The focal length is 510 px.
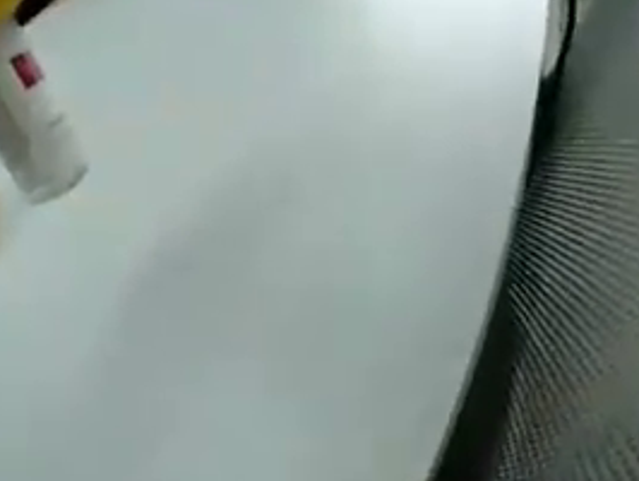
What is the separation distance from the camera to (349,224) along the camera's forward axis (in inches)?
8.71

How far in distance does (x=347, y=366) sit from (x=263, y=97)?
0.193m

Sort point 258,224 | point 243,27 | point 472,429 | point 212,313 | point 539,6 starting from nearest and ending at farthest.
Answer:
point 472,429, point 212,313, point 258,224, point 539,6, point 243,27

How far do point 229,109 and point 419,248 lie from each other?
16.4 centimetres

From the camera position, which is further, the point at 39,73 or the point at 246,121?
the point at 246,121

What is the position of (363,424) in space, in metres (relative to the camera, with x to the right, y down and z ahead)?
(0.016, 0.061, 0.162)

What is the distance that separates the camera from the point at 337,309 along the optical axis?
0.637ft

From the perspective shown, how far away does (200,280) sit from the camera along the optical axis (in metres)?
0.220

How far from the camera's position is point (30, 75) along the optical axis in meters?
0.164

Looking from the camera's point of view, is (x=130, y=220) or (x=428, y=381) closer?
(x=428, y=381)

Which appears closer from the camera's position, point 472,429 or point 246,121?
point 472,429

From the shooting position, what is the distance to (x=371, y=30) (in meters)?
0.338

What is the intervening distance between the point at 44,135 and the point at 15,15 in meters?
0.054

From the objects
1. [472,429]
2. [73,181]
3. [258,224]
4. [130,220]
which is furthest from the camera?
[130,220]

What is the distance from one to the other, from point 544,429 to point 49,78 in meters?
0.520

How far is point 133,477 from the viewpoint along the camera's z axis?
0.537 ft

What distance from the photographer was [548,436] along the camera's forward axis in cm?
14.1

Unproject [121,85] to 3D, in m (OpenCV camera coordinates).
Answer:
(-0.157, -0.131, 0.380)

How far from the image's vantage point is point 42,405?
0.194 m

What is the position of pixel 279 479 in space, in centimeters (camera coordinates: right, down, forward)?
(-1.2, 7.9, 15.4)

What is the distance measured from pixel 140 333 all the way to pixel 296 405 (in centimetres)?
8.1

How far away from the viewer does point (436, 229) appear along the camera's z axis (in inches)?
8.25

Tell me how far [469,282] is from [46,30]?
0.674 m
